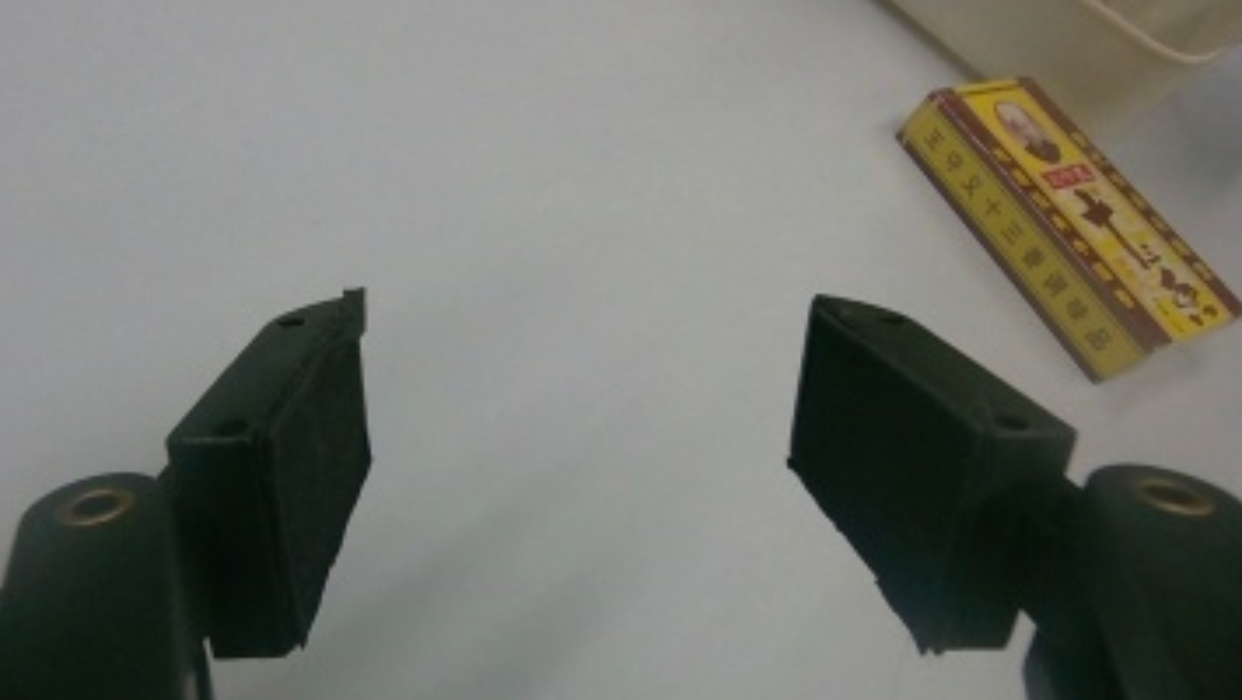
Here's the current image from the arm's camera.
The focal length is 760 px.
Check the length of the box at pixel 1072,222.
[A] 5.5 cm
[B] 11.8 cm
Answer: B
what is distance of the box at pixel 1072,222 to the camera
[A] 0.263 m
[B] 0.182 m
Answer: A
